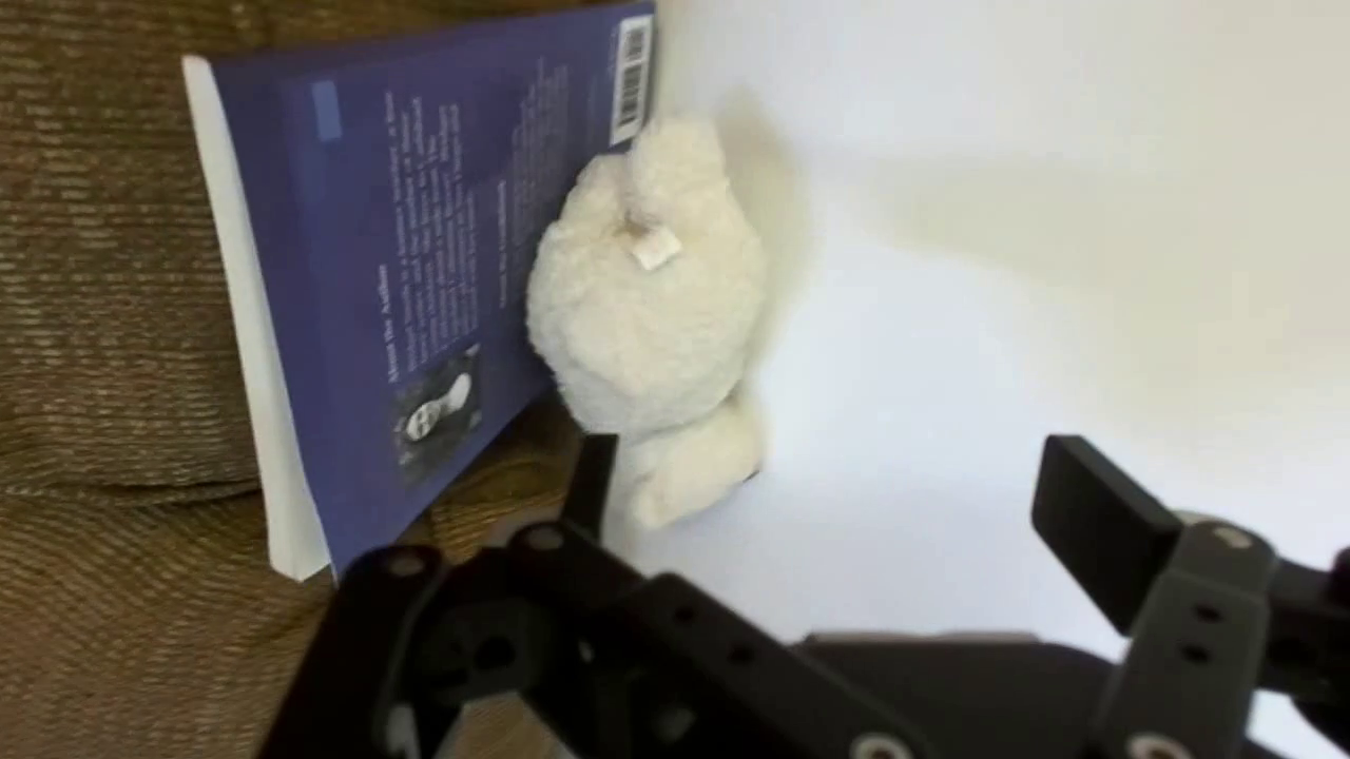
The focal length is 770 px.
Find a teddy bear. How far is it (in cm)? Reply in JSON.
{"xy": [649, 277], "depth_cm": 29.4}
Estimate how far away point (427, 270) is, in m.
0.251
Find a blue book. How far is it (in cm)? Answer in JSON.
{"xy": [396, 151], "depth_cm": 22.1}
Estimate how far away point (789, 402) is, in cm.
35.0
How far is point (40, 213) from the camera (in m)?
0.204
